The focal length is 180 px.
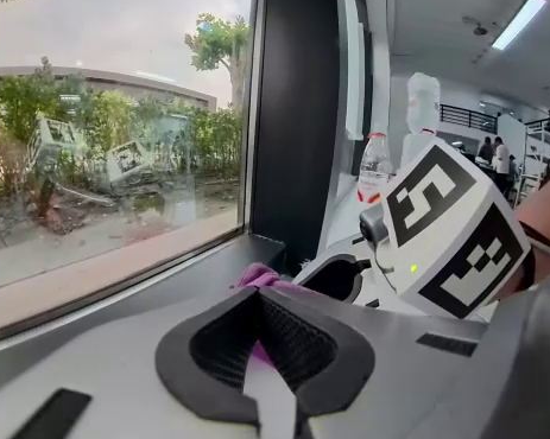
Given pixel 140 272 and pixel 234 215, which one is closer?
pixel 140 272

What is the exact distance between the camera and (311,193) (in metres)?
0.234

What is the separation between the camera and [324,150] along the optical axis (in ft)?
0.692

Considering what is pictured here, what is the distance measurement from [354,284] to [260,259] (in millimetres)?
125

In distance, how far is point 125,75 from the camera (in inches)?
3.90

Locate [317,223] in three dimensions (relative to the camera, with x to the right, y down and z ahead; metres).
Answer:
(0.058, 0.006, 0.242)

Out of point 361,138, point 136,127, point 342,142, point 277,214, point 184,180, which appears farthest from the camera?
point 361,138

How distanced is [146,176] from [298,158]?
18.4 cm

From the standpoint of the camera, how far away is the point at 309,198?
23.8 centimetres

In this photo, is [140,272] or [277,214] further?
[277,214]

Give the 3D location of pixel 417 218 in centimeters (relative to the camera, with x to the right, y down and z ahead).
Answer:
(7.6, 0.1, 8.5)

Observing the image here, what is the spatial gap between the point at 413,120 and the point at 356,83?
1.934 feet

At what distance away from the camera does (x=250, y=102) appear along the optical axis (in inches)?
9.32

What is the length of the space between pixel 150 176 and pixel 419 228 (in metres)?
0.221

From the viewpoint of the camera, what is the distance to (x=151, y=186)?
0.524 feet

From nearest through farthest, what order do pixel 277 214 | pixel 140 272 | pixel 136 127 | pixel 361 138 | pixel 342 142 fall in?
pixel 136 127
pixel 140 272
pixel 342 142
pixel 277 214
pixel 361 138

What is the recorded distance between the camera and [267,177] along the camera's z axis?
0.259m

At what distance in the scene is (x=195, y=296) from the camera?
0.515 feet

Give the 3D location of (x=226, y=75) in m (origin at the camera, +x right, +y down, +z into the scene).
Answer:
(-0.064, -0.200, 0.196)

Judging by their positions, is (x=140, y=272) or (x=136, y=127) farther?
(x=140, y=272)

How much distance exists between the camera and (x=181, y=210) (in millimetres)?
201

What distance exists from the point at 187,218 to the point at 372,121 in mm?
2857

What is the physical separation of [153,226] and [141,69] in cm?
16.6
